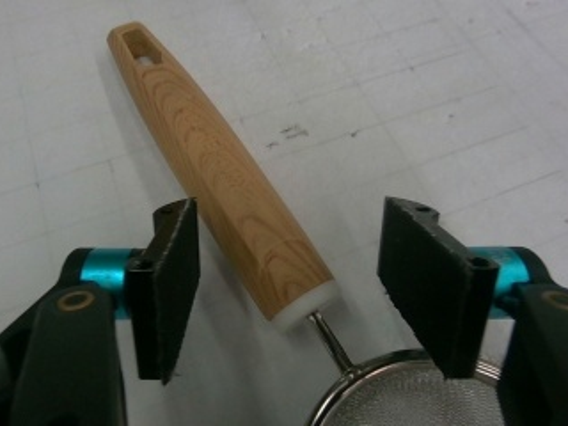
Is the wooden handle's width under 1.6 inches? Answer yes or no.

yes

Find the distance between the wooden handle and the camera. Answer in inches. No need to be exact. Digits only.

4

